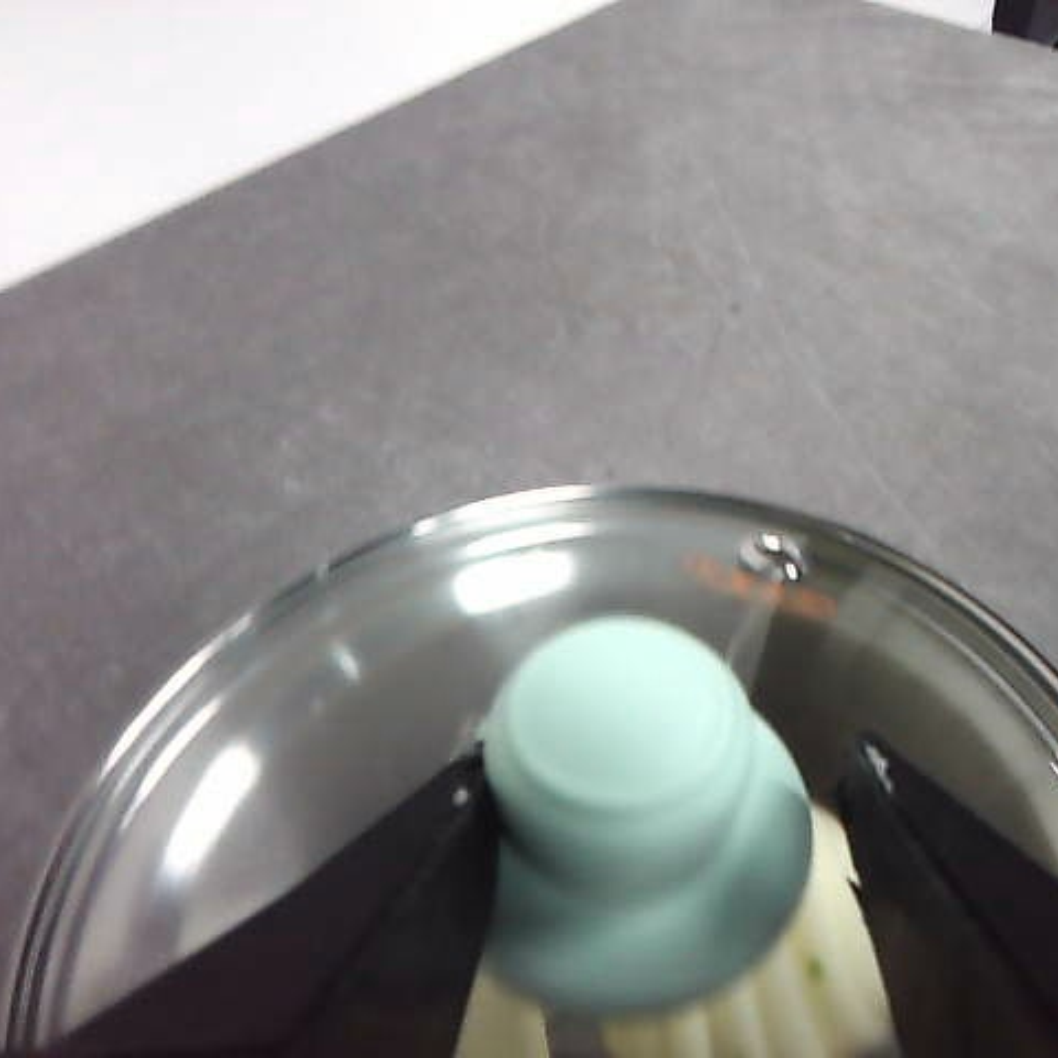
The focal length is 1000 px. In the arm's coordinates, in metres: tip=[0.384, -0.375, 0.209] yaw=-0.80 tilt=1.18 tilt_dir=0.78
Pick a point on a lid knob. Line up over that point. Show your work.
Lid knob: pixel (644, 805)
Spot straight below the gripper: (686, 770)
Gap right in the picture ≈ -0.004 m
Gap up in the picture ≈ -0.011 m
Picture right, in the arm's axes = (cos(yaw), sin(yaw)) = (cos(-0.80), sin(-0.80)) = (0.697, -0.717)
Picture up, in the arm's axes = (-sin(yaw), cos(yaw)) = (0.717, 0.697)
Move = gap right · picture right + gap up · picture up = -0.004 · (0.697, -0.717) + (-0.011) · (0.717, 0.697) = (-0.011, -0.005) m
Target = tip + move = (0.384, -0.375) + (-0.011, -0.005) = (0.373, -0.380) m
Length of the move = √((-0.011)² + (-0.005)²) = 0.012 m
Lined up to begin with (within 0.02 m)? 0.012 < 0.02, so yes
